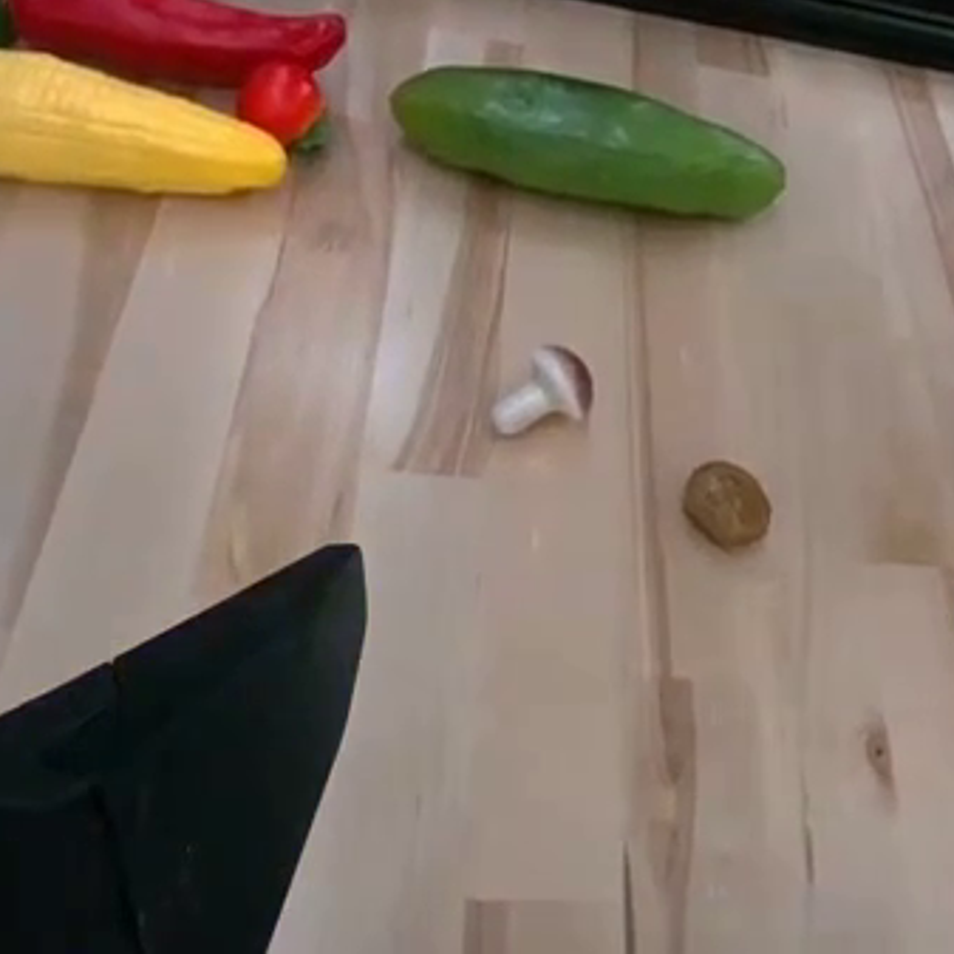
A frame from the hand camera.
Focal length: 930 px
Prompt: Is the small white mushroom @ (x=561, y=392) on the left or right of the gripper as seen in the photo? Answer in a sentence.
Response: To bring the tool in line with the small white mushroom @ (x=561, y=392), nudge it left.

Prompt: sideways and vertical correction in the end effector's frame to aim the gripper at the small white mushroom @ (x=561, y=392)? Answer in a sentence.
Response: Aligning the claw with the small white mushroom @ (x=561, y=392) in gripper coordinates takes 1.0 inches left and 1.7 inches down.

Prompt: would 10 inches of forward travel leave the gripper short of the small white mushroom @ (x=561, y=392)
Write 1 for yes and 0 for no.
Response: 0

